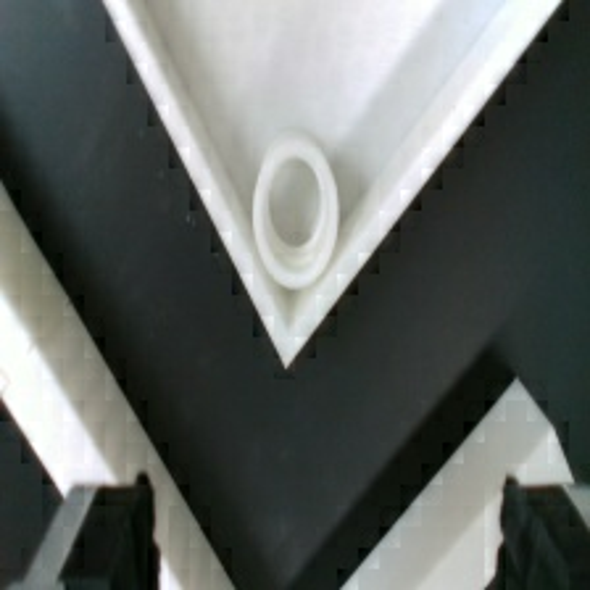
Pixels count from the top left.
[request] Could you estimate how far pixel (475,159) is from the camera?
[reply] About 18.5 centimetres
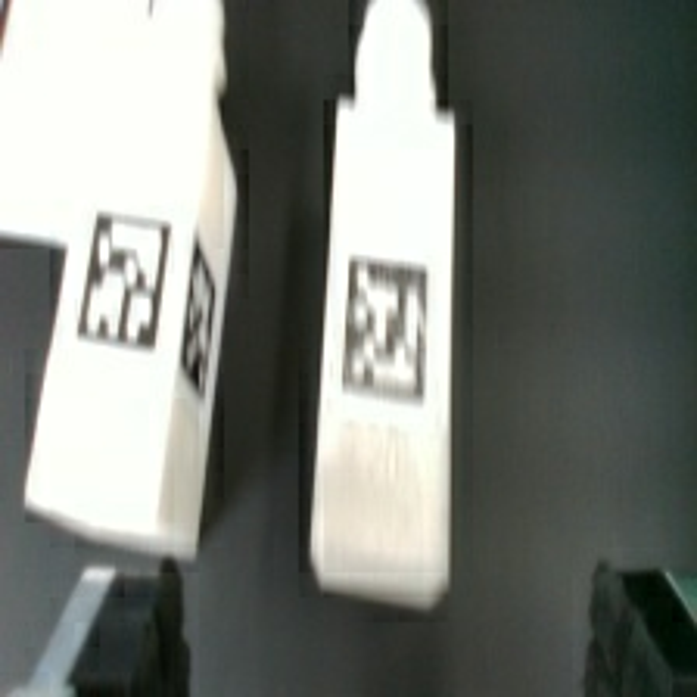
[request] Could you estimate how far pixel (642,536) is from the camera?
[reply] About 13.7 centimetres
